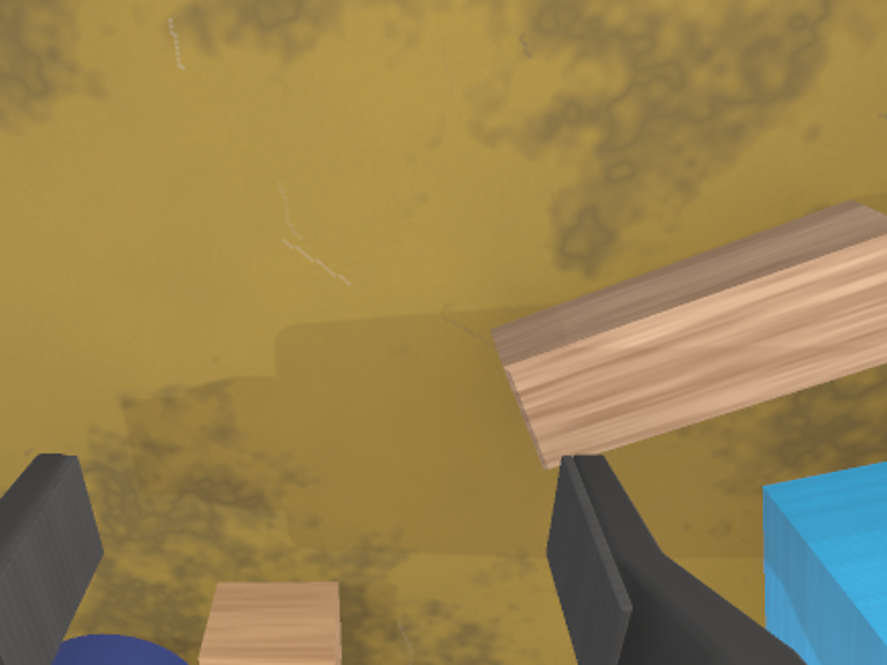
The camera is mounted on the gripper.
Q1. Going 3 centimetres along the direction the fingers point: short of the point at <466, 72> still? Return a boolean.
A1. false

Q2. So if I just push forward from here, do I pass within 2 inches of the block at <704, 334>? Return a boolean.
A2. false

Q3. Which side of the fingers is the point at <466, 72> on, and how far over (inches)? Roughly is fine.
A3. 1 inch right.

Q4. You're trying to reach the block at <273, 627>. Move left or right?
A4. It's left for the block at <273, 627>.

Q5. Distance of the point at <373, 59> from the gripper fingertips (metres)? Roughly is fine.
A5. Distance is 0.07 metres.

